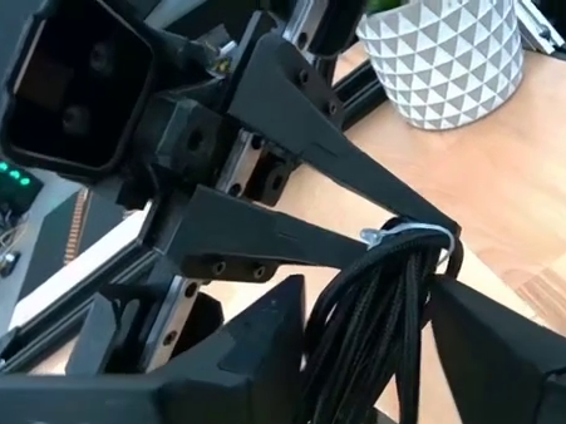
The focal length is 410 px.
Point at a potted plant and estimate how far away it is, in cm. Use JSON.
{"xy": [442, 44], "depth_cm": 32.8}
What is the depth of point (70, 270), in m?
0.615
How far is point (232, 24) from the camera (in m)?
0.724
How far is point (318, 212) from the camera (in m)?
0.416
